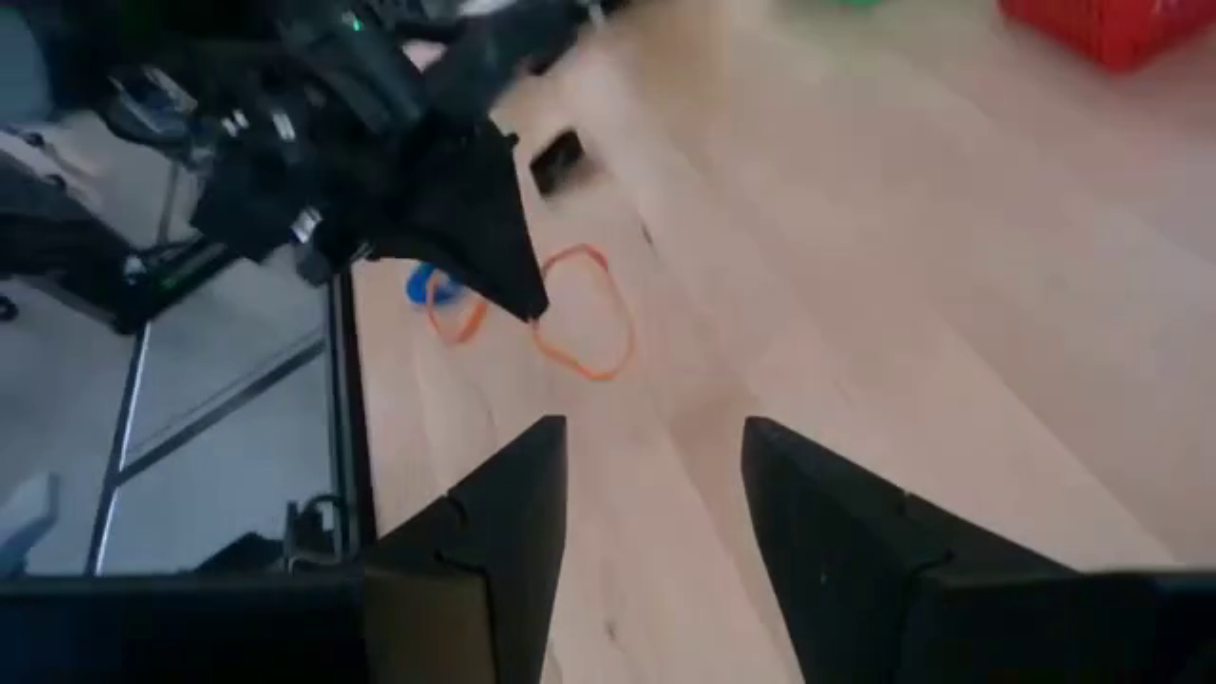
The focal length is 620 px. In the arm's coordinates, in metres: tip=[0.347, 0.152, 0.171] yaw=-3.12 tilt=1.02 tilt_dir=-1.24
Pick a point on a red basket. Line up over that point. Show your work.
Red basket: pixel (1121, 29)
Spot straight below the gripper: (839, 614)
Error right in the image ~ 0.181 m
Error up in the image ~ 0.237 m
Image right, in the arm's axes = (cos(yaw), sin(yaw)) = (cos(-3.12), sin(-3.12)) = (-1.000, -0.022)
Image up, in the arm's axes = (-sin(yaw), cos(yaw)) = (0.022, -1.000)
Move = error right * image right + error up * image up = 0.181 * (-1.000, -0.022) + 0.237 * (0.022, -1.000) = (-0.176, -0.241) m
Goal = tip + move = (0.347, 0.152) + (-0.176, -0.241) = (0.171, -0.089) m
Length of the move = sqrt((-0.176)**2 + (-0.241)**2) = 0.298 m
Lined up already (within 0.02 m)? 0.298 >= 0.02, so no
